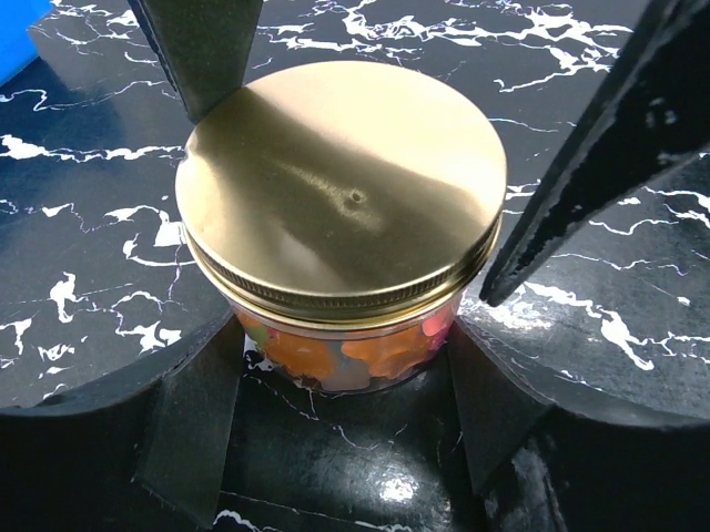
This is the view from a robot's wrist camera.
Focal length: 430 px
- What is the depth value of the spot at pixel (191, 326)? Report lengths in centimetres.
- Maybe 16.1 centimetres.
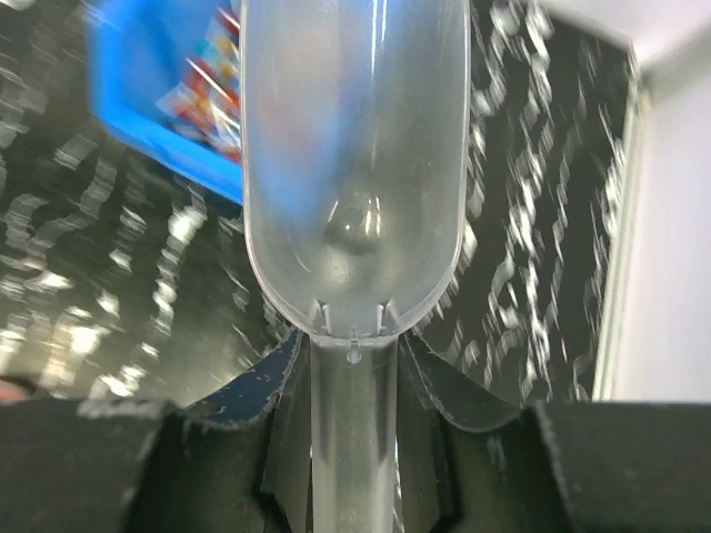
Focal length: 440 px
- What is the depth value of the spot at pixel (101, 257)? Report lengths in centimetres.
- Maybe 32.4 centimetres.
